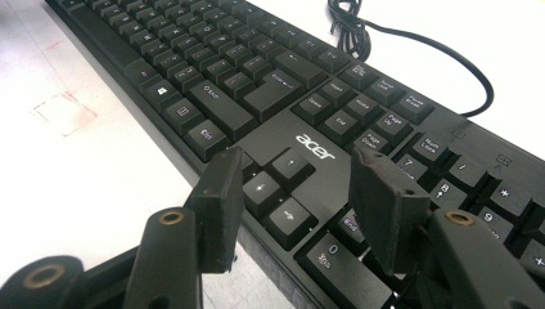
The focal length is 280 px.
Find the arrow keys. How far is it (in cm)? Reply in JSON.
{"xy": [261, 188], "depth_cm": 12.8}
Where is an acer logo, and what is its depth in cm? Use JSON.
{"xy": [315, 147], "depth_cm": 14.5}
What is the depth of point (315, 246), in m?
0.112
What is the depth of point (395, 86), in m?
0.163
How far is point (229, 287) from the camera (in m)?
0.121
